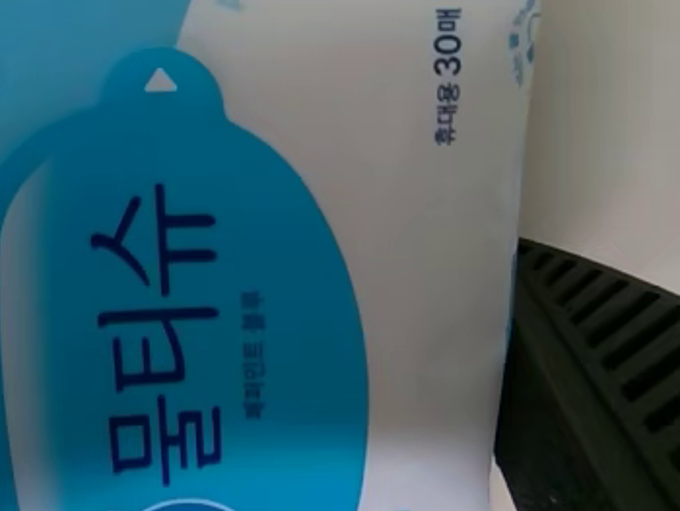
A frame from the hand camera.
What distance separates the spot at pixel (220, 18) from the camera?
2.9 inches
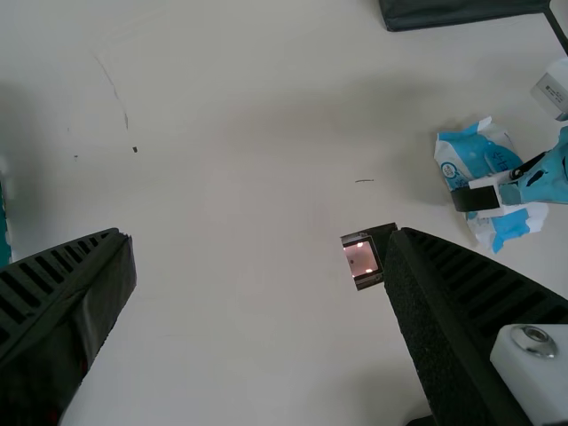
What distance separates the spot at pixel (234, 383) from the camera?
12.7 inches
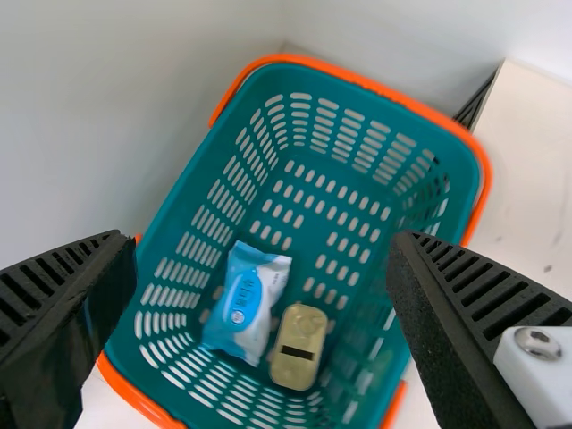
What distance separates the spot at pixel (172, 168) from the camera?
17.7 inches
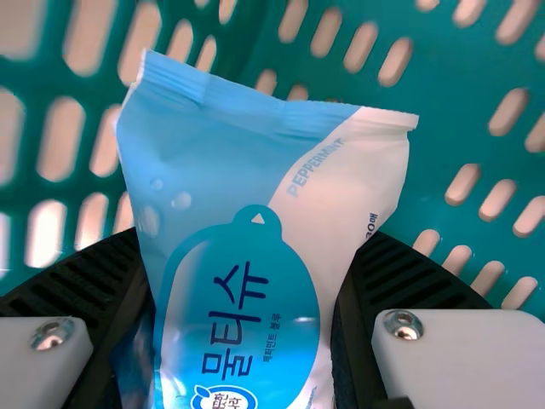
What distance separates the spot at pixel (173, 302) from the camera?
3.4 inches
